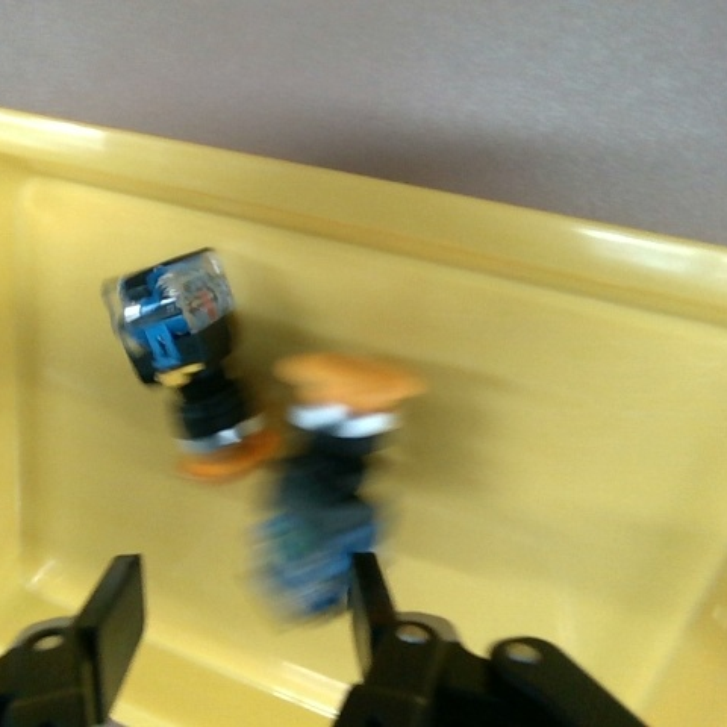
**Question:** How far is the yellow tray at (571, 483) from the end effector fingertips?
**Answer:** 117 mm

